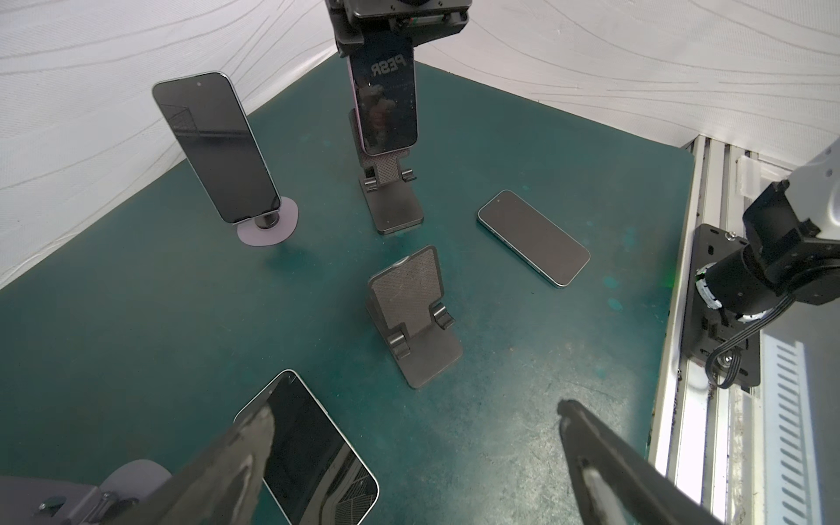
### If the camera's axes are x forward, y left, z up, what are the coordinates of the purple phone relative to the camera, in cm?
[32.4, 3.2, 15.5]

